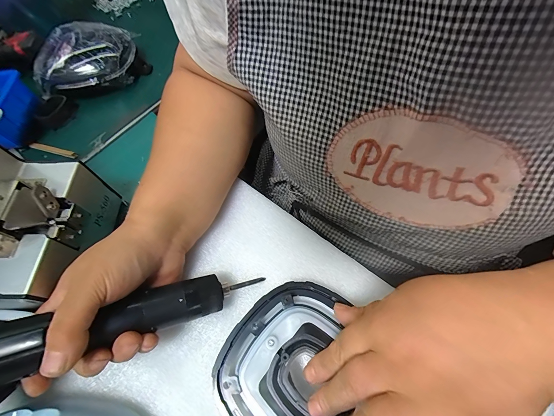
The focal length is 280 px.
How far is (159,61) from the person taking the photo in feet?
1.470

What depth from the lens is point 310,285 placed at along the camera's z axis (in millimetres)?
254

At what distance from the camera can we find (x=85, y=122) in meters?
0.399

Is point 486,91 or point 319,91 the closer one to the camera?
point 486,91

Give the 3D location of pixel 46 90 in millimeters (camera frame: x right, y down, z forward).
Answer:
(-330, -168, 400)

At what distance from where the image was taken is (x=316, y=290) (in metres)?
0.252

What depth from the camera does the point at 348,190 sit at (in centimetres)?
24.2

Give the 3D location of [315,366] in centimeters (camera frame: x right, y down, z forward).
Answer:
(2.9, 11.7, 20.5)

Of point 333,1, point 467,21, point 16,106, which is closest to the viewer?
point 467,21

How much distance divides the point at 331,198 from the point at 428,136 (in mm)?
108

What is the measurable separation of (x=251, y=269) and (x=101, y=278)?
12.8 cm

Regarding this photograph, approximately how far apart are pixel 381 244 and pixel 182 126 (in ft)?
0.777

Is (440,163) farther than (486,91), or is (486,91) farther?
(440,163)

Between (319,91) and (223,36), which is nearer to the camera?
(319,91)

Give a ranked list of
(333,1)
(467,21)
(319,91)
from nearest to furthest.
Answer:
(467,21) → (333,1) → (319,91)

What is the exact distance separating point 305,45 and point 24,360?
0.290 metres

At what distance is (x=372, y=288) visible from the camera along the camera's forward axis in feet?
0.856

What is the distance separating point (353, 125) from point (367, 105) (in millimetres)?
16

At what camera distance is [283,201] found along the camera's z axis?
0.369 metres

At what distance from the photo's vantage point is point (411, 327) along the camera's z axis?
0.498ft

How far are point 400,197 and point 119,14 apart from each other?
1.967 feet

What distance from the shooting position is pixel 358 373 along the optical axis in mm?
163

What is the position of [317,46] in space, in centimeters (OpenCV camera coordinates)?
(3.0, -11.8, 20.3)
